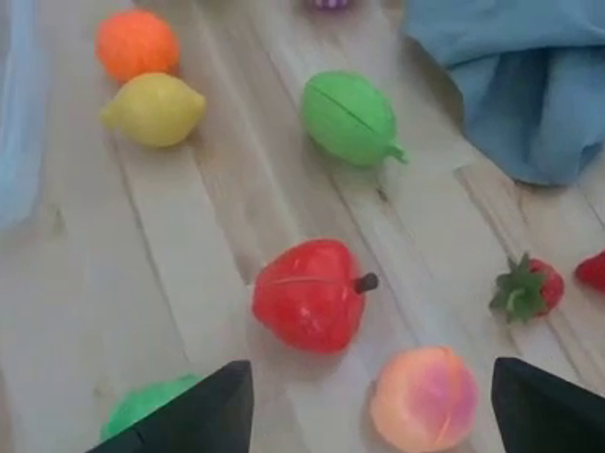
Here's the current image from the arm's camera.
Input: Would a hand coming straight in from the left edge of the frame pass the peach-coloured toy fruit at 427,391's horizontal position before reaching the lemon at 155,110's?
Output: no
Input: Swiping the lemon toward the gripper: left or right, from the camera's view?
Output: right
